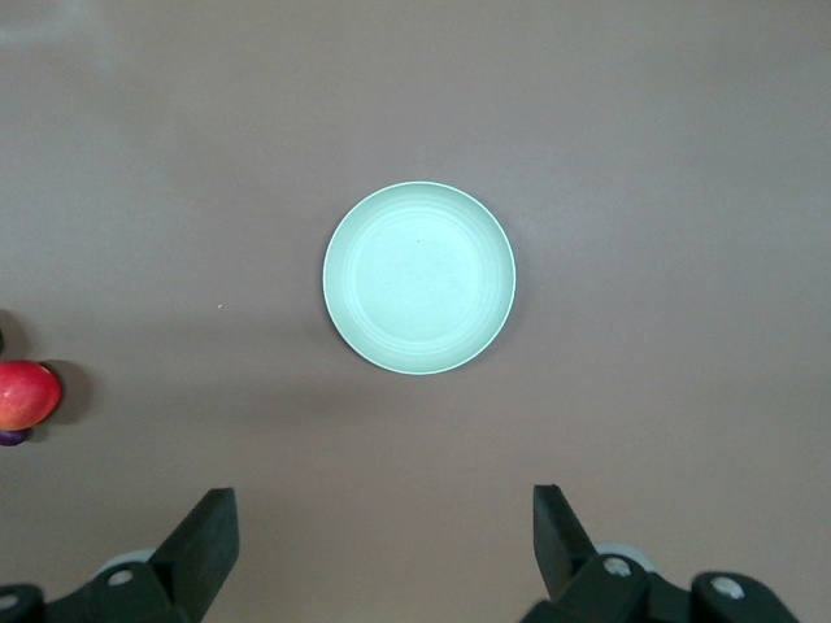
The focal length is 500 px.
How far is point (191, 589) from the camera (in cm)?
11.9
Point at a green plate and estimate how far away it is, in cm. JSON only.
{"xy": [418, 275], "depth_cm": 60.5}
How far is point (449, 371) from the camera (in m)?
0.62
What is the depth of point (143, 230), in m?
0.59
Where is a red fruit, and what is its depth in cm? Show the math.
Position in the image: (26, 393)
Opposite edges: (30, 361), (30, 426)
Apparent span = 426 − 361 = 65 px
Physical span ≈ 7.4 cm
Distance = focal length × physical span / apparent span = 500 × 7.4 / 65 = 56.9 cm
